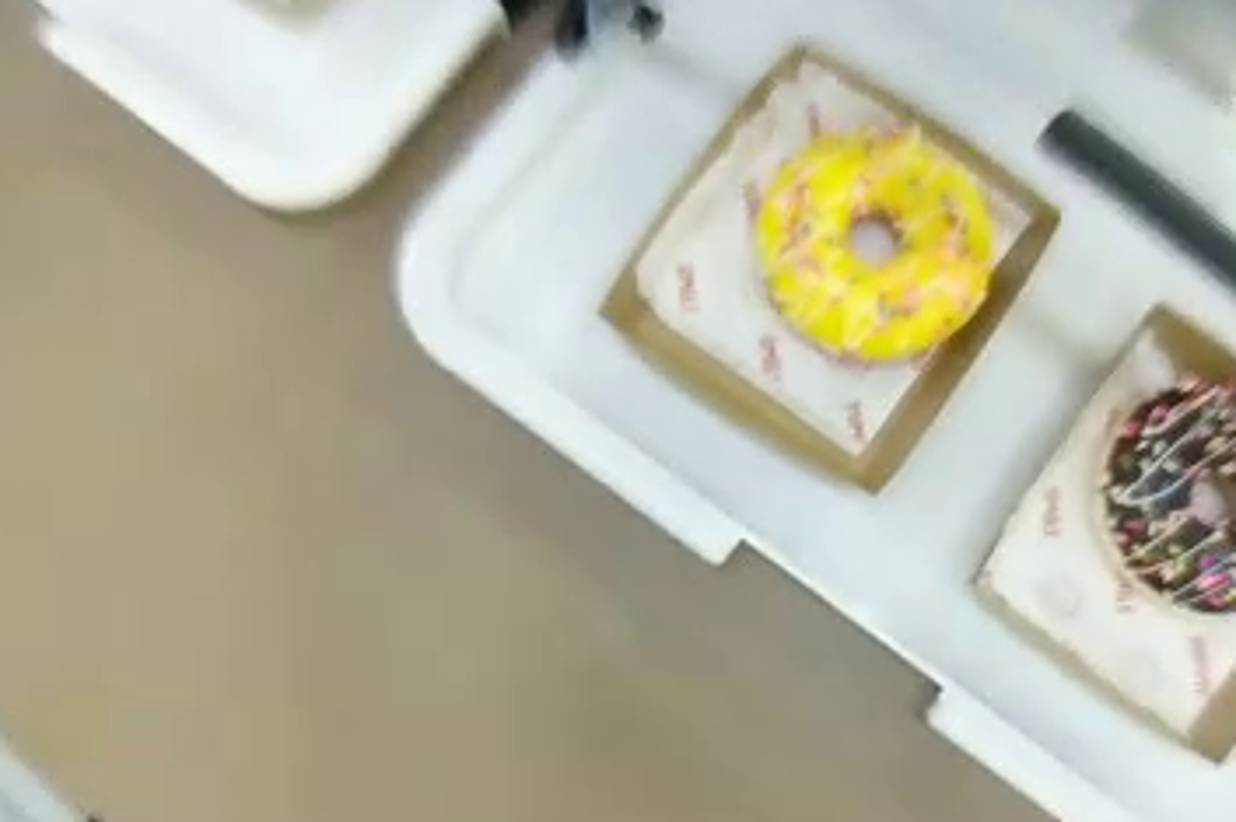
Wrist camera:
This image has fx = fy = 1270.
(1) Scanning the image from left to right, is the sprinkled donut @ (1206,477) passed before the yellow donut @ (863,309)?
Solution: no
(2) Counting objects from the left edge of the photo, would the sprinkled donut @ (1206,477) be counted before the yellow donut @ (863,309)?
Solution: no
